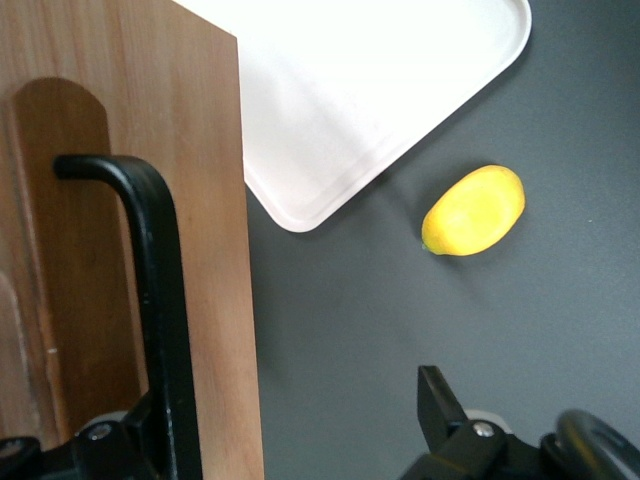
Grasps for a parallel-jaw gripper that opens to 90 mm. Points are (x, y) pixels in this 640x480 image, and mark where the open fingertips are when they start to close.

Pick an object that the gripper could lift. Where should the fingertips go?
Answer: [[435, 182], [504, 246]]

